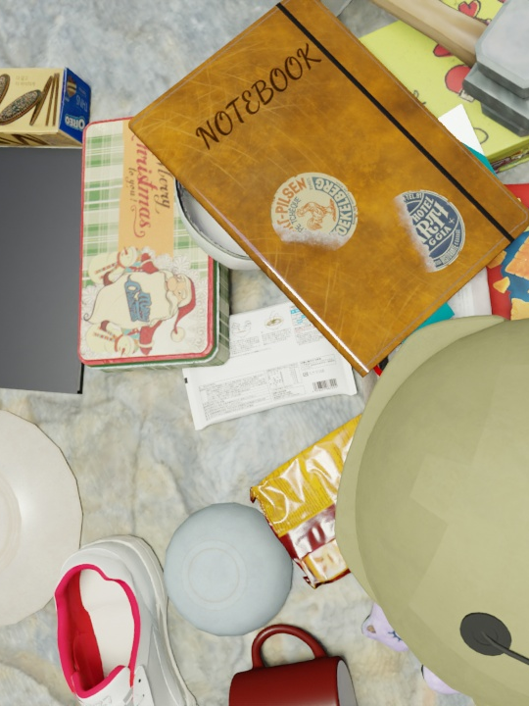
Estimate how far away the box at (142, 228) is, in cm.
71.3
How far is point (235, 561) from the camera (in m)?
0.688
